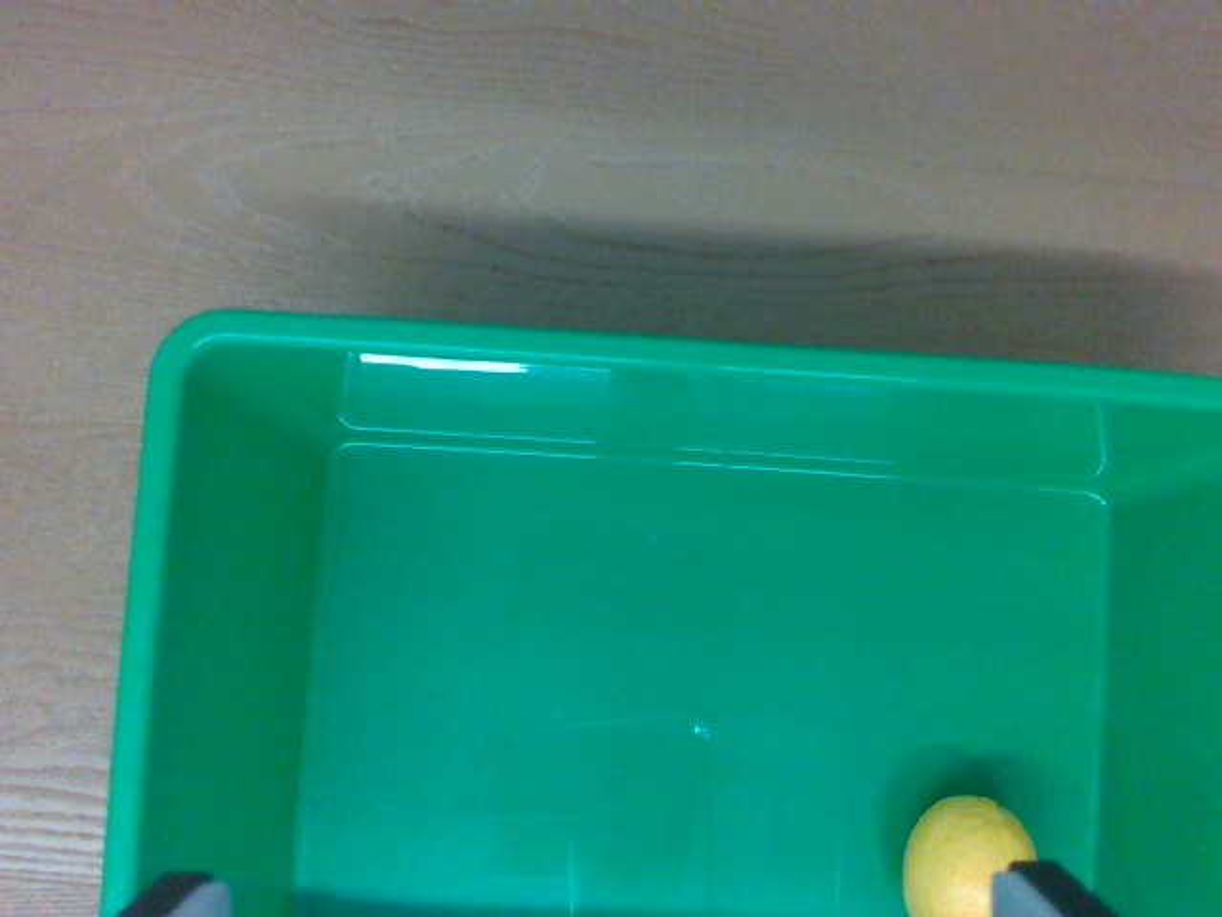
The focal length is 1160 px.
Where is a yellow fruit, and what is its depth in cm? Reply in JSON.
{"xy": [965, 839], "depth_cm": 46.7}
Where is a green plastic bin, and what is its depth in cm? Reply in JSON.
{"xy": [520, 621], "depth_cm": 50.9}
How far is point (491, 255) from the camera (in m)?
0.524
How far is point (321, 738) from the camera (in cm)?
50.4
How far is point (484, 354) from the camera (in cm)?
38.8
